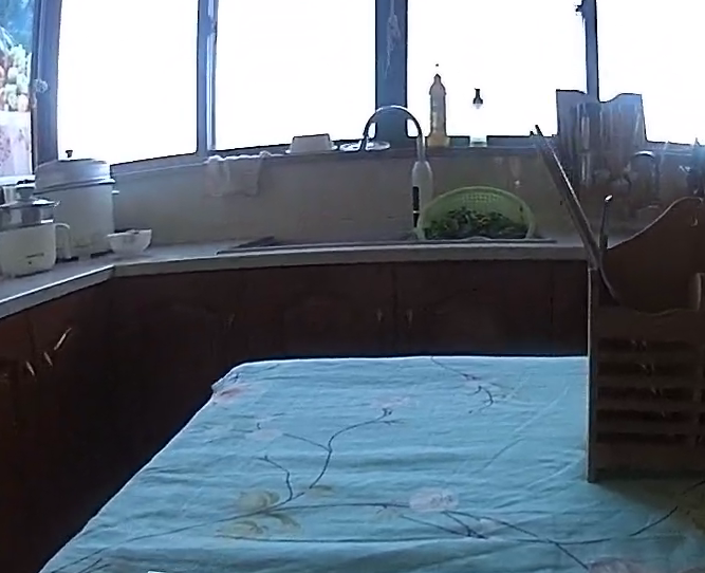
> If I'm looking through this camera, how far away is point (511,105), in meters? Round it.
2.00 meters
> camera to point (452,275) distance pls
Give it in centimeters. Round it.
140 centimeters
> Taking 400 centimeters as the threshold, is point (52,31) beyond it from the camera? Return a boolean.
false
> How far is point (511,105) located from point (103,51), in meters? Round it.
1.46 meters
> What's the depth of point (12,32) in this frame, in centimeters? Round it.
198 centimeters
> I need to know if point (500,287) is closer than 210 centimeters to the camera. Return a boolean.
true
